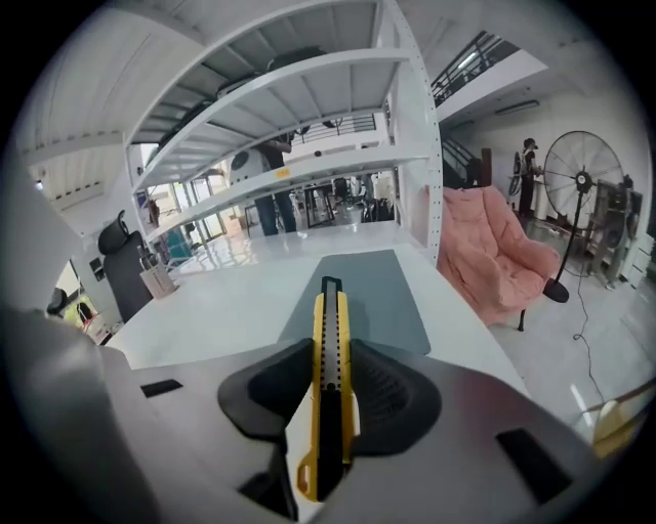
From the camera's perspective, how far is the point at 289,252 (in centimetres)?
99.3

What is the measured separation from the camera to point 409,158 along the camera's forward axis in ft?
1.641

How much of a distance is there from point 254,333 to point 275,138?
160.1cm

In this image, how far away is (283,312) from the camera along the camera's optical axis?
237 millimetres

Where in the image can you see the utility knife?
[330,339]

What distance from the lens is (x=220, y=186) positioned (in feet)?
17.388

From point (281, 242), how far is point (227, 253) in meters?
0.550

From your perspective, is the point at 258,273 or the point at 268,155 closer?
the point at 258,273

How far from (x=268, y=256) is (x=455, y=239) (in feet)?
3.835

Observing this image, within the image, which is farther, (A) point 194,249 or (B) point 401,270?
(A) point 194,249

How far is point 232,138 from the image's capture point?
0.835m

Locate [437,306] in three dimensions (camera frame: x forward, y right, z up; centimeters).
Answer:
(18.5, 14.5, -5.9)

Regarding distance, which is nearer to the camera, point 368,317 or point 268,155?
point 368,317

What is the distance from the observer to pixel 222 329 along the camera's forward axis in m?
0.221

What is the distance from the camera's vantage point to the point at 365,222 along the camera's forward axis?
5.879 ft

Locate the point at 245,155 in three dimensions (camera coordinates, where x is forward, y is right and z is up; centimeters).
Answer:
(103.7, -70.8, 90.1)

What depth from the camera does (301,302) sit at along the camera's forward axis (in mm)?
233

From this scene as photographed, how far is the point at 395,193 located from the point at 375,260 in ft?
3.401
